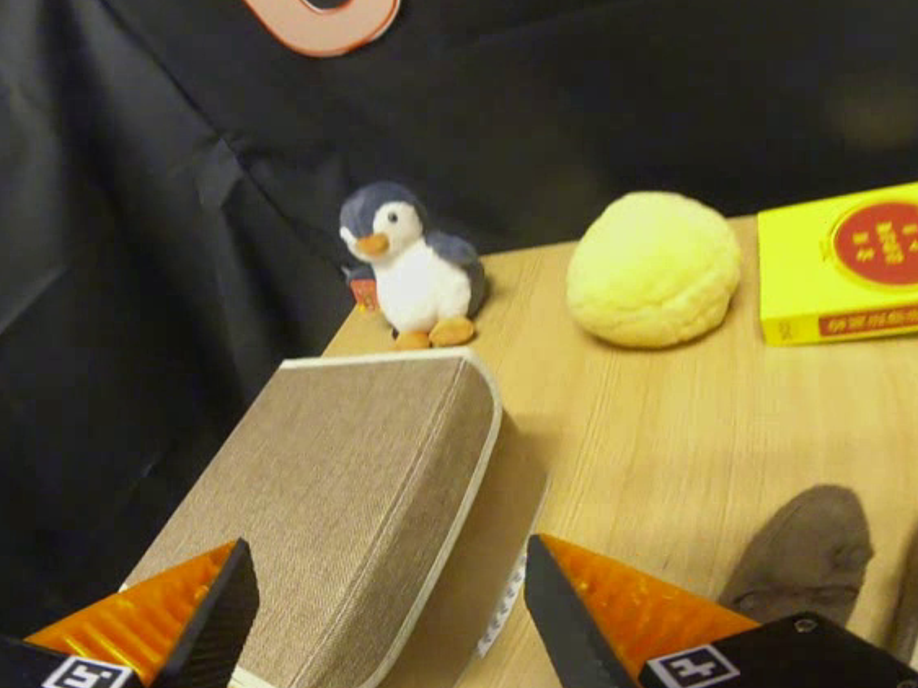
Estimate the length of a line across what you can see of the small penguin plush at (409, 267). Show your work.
Actual size ≈ 12.1 cm
Opposite edges: (375, 285), (463, 240)
Size in pixels = sqrt((463 - 375)^2 + (285 - 240)^2) = 99 px
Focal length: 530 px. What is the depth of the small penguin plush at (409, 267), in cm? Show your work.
Depth = focal length * actual size / size in pixels = 530 * 12.1 / 99 = 64.8 cm
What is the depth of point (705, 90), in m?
0.478
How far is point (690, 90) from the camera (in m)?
0.490
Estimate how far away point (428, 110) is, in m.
0.721
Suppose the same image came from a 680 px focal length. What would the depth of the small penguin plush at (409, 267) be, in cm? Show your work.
Depth = focal length * actual size / size in pixels = 680 * 12.1 / 99 = 83.1 cm
